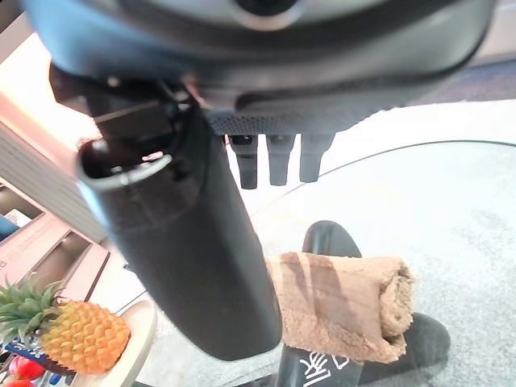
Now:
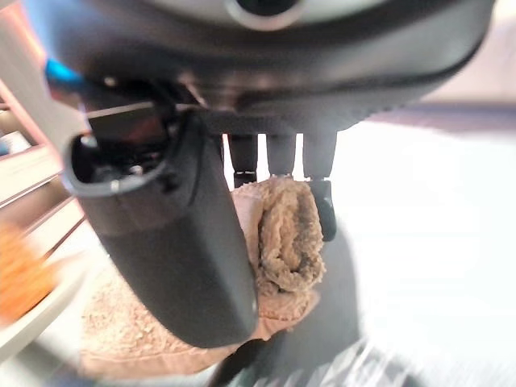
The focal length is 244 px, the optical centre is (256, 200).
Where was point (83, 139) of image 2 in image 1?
on the gripper
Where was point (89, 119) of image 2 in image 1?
on the gripper
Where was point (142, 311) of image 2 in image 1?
hidden
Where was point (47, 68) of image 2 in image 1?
on the gripper
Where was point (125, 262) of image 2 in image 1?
on the gripper
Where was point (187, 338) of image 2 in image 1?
on the gripper
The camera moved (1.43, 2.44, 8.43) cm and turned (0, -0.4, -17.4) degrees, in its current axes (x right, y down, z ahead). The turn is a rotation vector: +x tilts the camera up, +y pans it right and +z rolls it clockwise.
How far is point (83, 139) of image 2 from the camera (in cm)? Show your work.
In image 1: it moves with the camera, so can't triangulate
Depth by eye: about 6.0 cm
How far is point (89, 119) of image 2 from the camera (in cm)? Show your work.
In image 1: it moves with the camera, so can't triangulate
Depth by eye: about 5.4 cm
